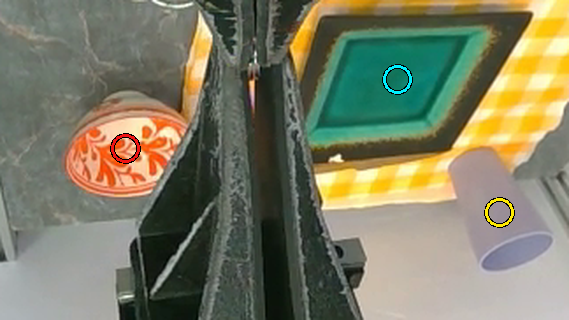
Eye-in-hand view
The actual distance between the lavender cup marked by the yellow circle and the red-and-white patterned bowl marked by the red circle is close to 41.7 cm.
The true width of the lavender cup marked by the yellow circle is 7.4 cm.
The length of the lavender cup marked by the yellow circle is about 14.2 cm.
